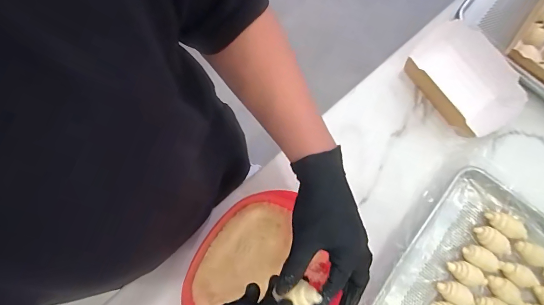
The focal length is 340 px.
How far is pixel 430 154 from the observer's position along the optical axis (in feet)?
1.89

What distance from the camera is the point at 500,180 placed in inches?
21.58

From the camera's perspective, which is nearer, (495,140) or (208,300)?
(208,300)

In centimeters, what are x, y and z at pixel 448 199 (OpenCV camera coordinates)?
(28.6, 7.7, 55.8)

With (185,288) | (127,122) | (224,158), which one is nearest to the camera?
(127,122)

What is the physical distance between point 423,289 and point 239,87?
0.42 m

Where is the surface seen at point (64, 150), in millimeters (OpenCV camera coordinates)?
(-157, -2, 260)

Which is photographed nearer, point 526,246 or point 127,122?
point 127,122

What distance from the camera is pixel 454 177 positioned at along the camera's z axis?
0.56 meters

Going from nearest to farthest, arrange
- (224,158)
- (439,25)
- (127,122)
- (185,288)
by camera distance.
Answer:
1. (127,122)
2. (185,288)
3. (224,158)
4. (439,25)

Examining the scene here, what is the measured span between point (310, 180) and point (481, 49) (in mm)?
445

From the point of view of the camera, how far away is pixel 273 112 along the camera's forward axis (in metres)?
0.39

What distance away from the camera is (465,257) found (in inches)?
21.09

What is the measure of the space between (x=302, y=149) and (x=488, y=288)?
1.323ft

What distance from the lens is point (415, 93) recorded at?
59.2 centimetres

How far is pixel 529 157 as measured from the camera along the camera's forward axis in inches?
23.75

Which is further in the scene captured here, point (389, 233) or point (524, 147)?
point (524, 147)

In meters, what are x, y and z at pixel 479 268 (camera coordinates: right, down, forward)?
(0.320, 0.179, 0.530)

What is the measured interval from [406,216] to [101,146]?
0.46 m

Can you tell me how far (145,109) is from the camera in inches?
10.31

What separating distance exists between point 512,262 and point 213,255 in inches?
18.35

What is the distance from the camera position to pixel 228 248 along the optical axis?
49.6cm

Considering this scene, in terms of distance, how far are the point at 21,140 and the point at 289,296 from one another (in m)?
0.28
